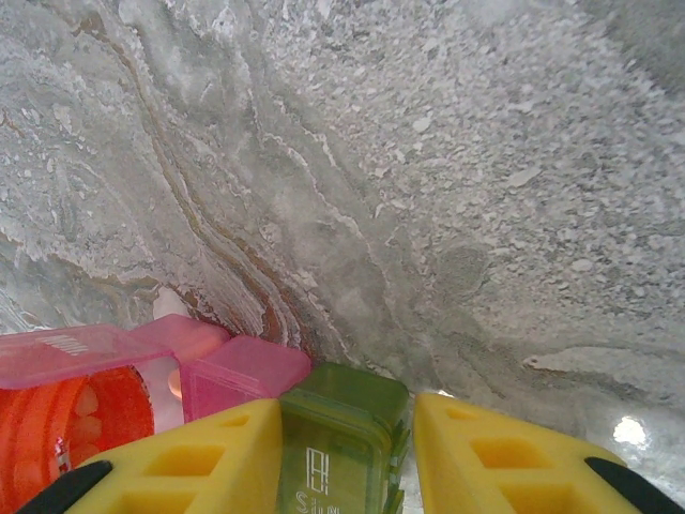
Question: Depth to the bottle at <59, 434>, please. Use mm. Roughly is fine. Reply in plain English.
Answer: The scene depth at the bottle at <59, 434> is 91 mm.

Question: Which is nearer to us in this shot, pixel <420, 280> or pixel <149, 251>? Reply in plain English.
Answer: Comparing pixel <420, 280> and pixel <149, 251>, the smaller distance from the camera belongs to pixel <420, 280>.

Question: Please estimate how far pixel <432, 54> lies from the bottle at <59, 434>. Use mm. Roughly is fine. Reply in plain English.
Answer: The bottle at <59, 434> lies at a distance from pixel <432, 54> of about 113 mm.

